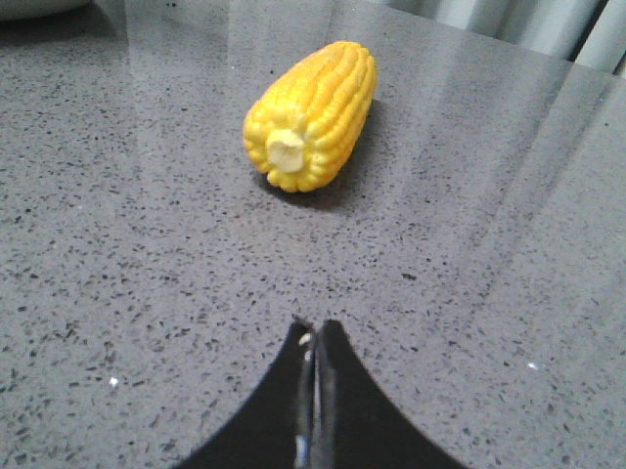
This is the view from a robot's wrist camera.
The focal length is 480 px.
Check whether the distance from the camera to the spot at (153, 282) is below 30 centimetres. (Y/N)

Y.

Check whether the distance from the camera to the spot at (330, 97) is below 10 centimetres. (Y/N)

N.

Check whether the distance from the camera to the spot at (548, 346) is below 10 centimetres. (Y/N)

N.

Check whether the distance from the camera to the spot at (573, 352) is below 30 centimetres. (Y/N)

Y.

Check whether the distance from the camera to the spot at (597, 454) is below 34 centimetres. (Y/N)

Y.

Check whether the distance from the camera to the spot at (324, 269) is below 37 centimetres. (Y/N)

Y.

